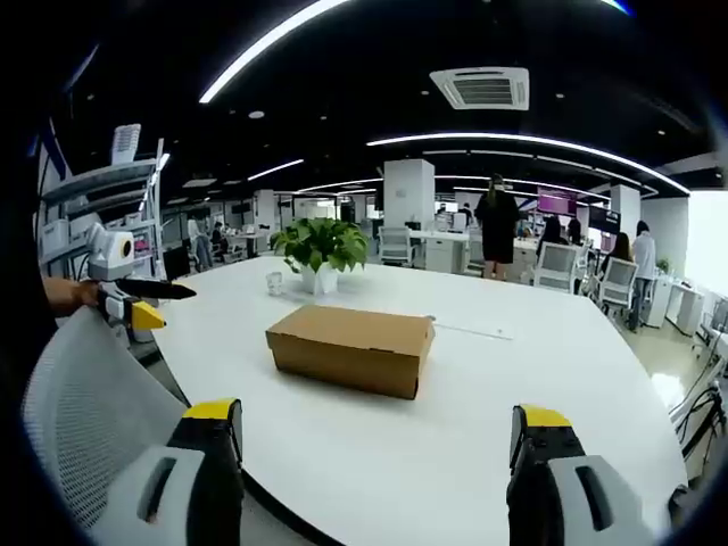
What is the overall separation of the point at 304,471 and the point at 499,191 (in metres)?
3.106

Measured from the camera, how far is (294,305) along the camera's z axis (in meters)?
0.813

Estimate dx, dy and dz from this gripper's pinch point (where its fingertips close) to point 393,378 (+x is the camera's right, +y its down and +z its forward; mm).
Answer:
(20, 85, 250)

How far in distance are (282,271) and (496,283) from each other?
1180mm

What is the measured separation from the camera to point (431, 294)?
0.919 metres

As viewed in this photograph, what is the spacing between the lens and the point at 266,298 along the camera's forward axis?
0.887 m

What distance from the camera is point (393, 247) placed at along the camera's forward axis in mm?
3498

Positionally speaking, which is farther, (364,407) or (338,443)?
(364,407)

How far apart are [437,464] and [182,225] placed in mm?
7060

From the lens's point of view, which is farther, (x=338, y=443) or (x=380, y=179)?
(x=380, y=179)

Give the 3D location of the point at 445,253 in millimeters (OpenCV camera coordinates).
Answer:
(977, -543, 3170)

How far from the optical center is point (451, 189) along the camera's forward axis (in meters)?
5.834

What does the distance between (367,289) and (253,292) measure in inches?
19.92

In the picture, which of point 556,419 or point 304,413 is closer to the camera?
point 556,419

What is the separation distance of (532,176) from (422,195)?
325.5 centimetres

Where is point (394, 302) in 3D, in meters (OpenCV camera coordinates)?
(0.070, 0.033, 0.839)

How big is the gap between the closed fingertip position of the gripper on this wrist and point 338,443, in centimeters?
24.0

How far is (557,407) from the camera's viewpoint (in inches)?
11.91

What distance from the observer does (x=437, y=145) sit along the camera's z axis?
4.391 metres

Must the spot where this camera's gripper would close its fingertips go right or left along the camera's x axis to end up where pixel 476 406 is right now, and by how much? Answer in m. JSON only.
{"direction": "right", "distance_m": 0.162}

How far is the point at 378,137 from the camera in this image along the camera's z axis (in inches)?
146.95

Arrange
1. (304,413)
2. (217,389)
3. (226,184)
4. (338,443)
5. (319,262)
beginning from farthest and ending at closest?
(226,184) > (319,262) > (217,389) > (304,413) > (338,443)

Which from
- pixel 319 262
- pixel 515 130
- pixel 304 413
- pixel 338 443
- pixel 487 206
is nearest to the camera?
pixel 338 443

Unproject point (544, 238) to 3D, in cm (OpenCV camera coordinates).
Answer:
(188.7, -60.4, 213.3)

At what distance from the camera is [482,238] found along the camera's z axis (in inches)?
106.65

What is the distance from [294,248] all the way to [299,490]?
76.6 centimetres

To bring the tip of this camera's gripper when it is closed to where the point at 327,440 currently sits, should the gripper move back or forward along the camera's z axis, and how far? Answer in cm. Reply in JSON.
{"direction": "forward", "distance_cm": 16.9}
